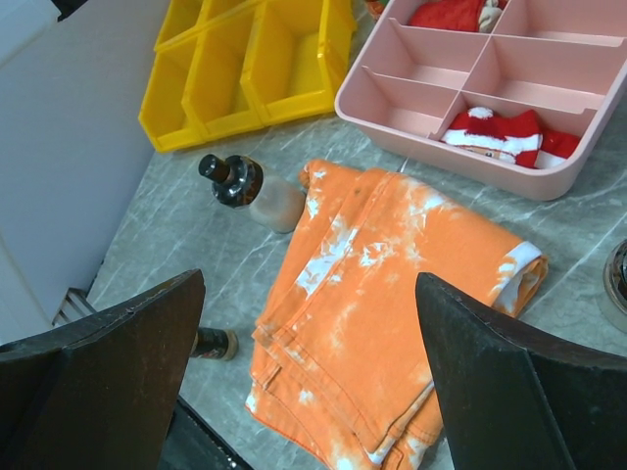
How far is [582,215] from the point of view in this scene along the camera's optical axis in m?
0.331

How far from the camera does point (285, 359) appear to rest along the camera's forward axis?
39.6 centimetres

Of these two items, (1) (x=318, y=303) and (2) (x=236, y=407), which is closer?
(1) (x=318, y=303)

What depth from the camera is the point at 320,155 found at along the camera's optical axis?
20.00 inches

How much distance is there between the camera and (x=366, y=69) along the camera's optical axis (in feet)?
1.341

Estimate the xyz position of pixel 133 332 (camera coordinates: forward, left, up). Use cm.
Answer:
(9.6, 4.7, -2.5)

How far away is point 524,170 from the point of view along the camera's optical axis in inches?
11.27

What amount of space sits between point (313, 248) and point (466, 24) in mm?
271

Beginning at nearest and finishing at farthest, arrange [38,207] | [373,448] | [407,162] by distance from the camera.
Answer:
[373,448]
[407,162]
[38,207]

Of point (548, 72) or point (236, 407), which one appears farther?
point (236, 407)

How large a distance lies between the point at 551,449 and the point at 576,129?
0.320 m

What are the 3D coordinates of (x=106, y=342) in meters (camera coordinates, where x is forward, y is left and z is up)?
(0.084, 0.047, -0.024)

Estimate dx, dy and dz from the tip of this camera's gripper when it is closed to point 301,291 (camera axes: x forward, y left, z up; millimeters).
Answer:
(266, 16, -44)

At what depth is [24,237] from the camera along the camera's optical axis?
2.156ft

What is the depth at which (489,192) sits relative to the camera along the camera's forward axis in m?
0.379

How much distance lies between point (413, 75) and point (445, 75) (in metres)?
0.038

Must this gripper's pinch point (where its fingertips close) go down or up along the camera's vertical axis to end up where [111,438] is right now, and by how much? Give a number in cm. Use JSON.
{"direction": "down", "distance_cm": 2.8}

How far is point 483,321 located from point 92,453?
0.092 meters

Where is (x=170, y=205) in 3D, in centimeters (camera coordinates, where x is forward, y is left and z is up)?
(65.6, 25.5, 4.8)

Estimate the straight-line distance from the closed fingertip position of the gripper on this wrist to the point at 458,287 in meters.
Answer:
0.212

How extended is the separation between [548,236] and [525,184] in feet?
0.199

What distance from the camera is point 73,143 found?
26.40 inches

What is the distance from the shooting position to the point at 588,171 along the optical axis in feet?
1.110

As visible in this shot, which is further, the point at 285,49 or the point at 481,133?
the point at 285,49

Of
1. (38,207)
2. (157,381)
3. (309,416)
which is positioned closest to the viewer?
(157,381)

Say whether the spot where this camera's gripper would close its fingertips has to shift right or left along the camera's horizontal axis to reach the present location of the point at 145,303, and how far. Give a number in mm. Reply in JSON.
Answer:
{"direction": "left", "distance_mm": 43}

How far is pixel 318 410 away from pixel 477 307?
31.5 centimetres
